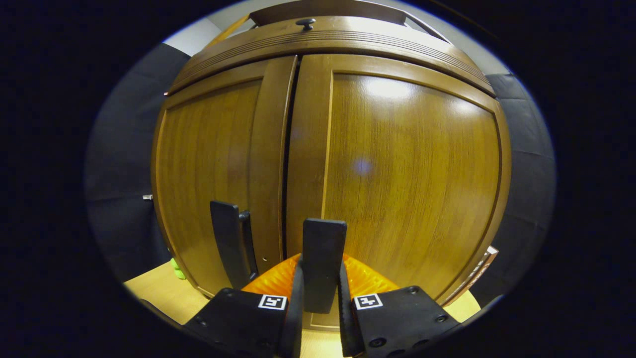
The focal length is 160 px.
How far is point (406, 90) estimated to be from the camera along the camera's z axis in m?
0.106

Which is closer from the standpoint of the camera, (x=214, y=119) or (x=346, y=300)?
(x=346, y=300)

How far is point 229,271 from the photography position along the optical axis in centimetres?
12.3

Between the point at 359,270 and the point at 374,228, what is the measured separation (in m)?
0.046

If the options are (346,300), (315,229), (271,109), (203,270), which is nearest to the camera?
(346,300)

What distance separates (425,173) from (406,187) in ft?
0.077

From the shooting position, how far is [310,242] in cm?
10.4

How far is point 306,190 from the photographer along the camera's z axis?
13.1 cm

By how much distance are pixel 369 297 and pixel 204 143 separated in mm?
215

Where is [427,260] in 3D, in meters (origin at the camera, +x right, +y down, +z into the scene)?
(0.119, 0.097, 0.125)

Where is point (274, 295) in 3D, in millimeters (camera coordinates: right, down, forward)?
(-25, 71, 65)

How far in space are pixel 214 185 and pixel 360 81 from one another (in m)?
0.190

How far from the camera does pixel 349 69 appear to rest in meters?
0.110

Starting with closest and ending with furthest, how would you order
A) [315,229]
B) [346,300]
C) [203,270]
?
[346,300] < [315,229] < [203,270]

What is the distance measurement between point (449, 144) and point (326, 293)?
0.185 m

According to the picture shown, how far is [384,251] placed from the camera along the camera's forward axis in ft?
0.431

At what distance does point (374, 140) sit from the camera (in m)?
0.119

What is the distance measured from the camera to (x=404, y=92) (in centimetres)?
10.7

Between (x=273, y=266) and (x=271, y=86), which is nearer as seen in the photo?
(x=271, y=86)

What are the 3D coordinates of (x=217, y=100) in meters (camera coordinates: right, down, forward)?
(-0.119, -0.109, 0.133)

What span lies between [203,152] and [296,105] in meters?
0.121

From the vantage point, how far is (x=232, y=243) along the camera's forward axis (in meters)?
0.114

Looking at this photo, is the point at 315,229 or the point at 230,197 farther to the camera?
the point at 230,197
